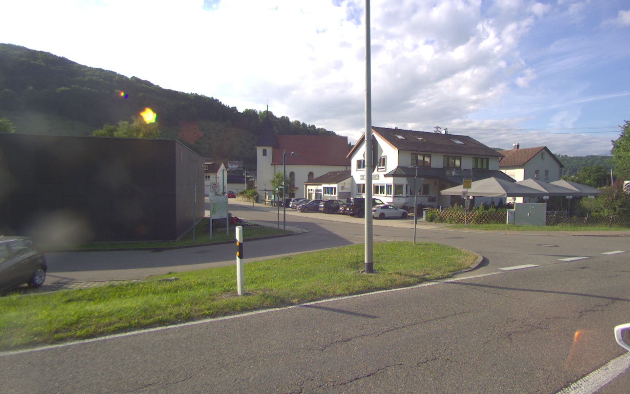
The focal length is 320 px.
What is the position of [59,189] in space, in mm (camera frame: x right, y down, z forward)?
(-14030, -495, 17569)

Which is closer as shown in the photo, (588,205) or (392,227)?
(392,227)

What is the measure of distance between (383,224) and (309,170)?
147 feet

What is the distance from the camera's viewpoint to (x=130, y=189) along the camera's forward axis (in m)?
18.4

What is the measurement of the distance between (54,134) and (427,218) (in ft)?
87.2

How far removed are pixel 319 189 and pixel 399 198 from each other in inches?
684

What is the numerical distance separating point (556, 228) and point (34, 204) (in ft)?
95.5

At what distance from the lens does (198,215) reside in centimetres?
2962

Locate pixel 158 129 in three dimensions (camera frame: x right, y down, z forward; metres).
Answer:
(-27.81, -11.76, 56.54)

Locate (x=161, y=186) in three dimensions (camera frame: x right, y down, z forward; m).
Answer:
(-9.05, -0.73, 18.72)

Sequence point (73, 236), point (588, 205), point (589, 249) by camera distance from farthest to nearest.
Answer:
point (588, 205)
point (73, 236)
point (589, 249)

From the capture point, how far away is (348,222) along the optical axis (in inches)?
1036

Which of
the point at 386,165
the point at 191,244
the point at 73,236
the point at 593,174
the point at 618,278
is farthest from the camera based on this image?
the point at 593,174

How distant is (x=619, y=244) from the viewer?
41.1ft

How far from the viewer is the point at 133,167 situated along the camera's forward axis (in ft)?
60.1

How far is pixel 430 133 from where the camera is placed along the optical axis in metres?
42.2

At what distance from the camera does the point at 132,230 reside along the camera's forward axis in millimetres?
18481

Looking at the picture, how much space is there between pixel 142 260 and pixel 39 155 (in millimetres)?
10180

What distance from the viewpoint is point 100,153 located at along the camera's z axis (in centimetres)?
1794

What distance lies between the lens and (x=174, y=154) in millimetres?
18940

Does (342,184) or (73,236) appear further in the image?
(342,184)

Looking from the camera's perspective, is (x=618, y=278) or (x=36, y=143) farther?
(x=36, y=143)

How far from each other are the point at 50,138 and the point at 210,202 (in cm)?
902
